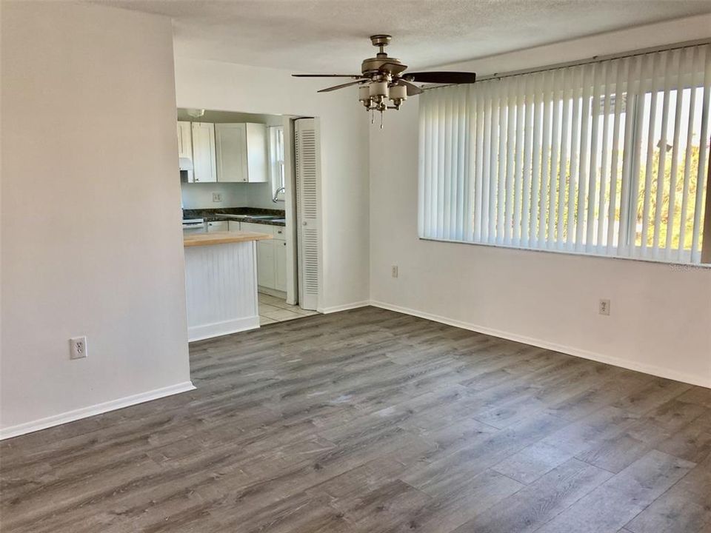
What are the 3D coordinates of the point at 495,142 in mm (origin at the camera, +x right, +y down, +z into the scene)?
(1212, -1071, 4648)

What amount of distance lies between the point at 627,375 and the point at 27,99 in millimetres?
4192

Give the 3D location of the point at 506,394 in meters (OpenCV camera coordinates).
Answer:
(1.00, 0.85, 3.55)

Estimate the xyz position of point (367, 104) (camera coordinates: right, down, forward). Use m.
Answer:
(0.08, -1.01, 3.36)

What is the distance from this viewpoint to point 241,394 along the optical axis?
142 inches

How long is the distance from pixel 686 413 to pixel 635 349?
80 cm

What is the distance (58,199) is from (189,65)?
1.93 m

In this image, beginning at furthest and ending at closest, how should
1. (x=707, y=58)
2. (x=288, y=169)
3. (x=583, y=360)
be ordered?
1. (x=288, y=169)
2. (x=583, y=360)
3. (x=707, y=58)

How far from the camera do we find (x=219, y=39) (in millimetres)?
3887

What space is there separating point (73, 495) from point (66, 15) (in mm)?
2524

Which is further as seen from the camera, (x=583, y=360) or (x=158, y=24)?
(x=583, y=360)

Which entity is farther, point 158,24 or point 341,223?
point 341,223

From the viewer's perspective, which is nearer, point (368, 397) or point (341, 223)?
point (368, 397)

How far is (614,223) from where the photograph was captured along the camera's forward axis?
3.97m

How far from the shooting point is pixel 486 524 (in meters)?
2.21

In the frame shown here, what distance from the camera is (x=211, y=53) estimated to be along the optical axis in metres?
4.32

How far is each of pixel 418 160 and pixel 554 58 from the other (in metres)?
1.58

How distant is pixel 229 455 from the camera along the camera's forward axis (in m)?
2.79

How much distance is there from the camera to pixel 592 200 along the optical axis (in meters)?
4.05

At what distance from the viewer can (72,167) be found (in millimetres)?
3100

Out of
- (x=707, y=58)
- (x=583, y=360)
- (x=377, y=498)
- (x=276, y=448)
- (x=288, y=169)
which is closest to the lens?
(x=377, y=498)

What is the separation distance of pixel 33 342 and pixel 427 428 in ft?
7.55

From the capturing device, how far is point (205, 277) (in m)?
4.83
